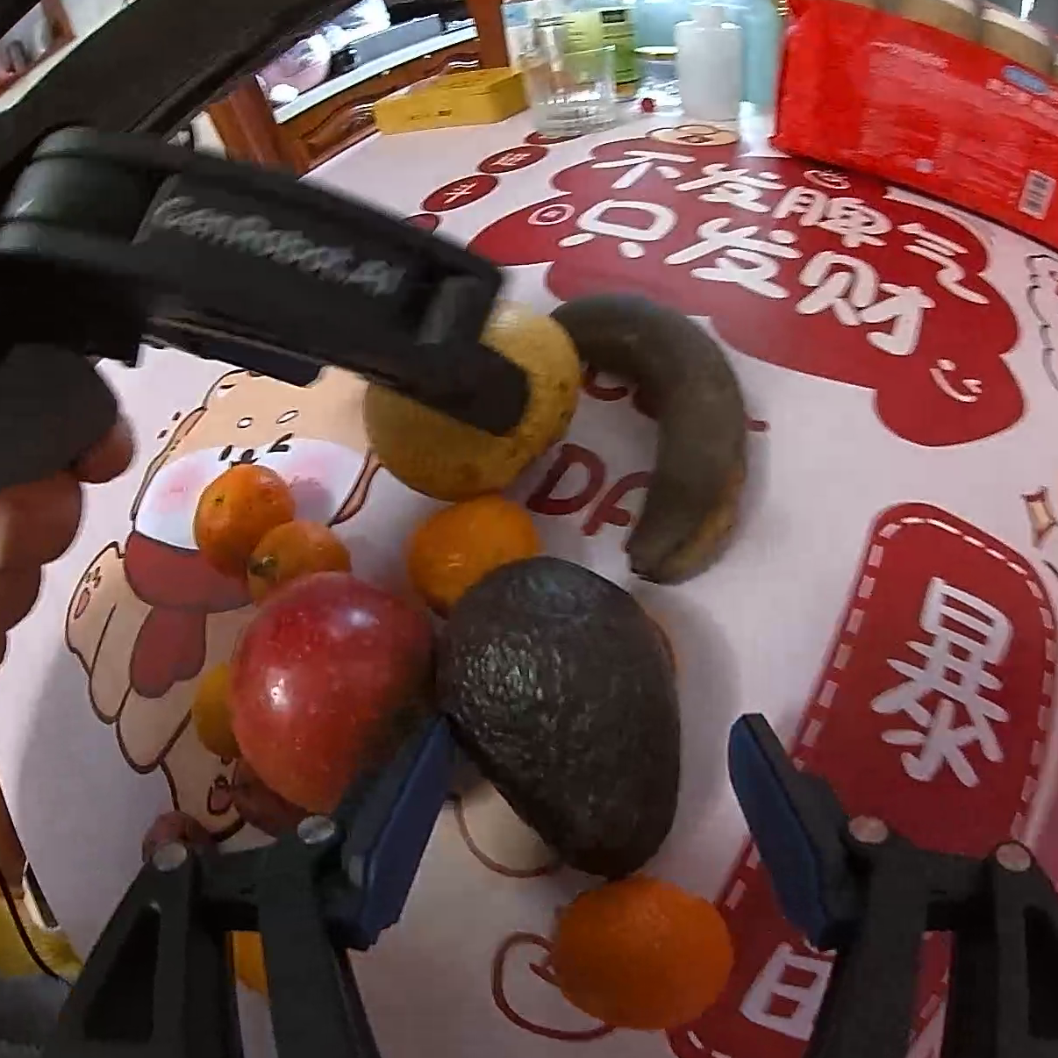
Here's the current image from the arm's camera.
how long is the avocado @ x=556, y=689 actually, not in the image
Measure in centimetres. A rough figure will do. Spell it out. seven centimetres
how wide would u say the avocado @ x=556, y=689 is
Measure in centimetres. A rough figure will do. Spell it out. five centimetres
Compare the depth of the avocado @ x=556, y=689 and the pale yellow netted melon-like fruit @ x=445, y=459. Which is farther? the pale yellow netted melon-like fruit
